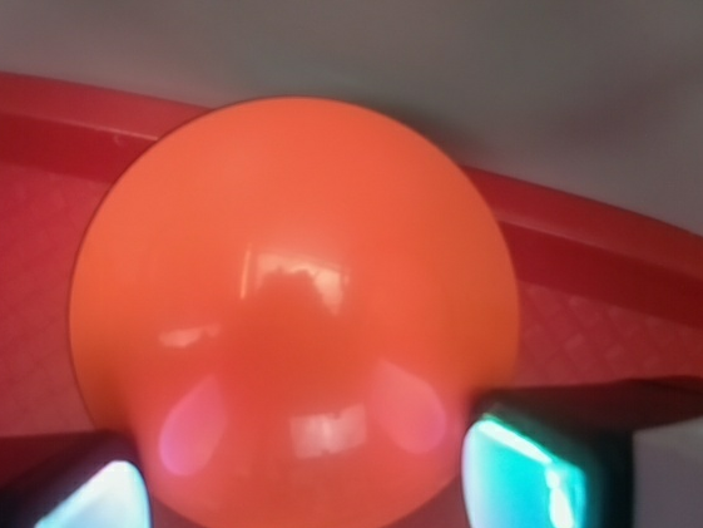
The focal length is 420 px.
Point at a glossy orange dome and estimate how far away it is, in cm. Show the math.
Pixel: (292, 312)
Edges: (184, 515), (396, 122)
Size in the image = √((396 - 184)² + (515 - 122)²) = 447 px
Actual size ≈ 6.8 cm
Distance from the camera = focal length × actual size / size in the image = 420 × 6.8 / 447 = 6.4 cm
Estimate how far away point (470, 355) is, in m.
0.063
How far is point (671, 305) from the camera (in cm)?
10.4
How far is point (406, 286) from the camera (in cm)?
6.1
